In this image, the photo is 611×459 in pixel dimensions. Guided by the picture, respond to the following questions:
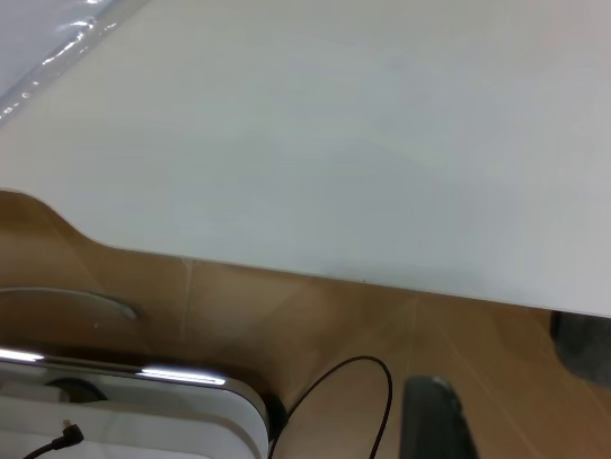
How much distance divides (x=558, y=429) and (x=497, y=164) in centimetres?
98.1

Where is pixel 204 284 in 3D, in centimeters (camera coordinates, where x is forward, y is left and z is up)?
(122.2, 18.1, -9.9)

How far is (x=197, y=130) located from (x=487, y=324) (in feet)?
3.062

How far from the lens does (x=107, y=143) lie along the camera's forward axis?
1.356 ft

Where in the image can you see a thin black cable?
(387, 387)

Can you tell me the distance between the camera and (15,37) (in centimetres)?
41.1

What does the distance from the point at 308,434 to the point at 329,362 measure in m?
0.134

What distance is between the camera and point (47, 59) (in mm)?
412

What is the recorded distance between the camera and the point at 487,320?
1233 millimetres

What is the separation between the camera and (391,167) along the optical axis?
0.419m

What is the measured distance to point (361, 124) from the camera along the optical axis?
0.419m

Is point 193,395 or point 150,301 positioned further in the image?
point 150,301

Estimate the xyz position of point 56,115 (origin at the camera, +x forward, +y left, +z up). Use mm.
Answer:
(412, 150, 69)

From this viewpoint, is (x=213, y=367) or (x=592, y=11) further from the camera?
(x=213, y=367)

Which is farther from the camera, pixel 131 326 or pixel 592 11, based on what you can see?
pixel 131 326

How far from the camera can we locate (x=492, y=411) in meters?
1.248

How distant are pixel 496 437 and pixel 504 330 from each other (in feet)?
0.639

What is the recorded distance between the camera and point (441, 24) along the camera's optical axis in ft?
1.383
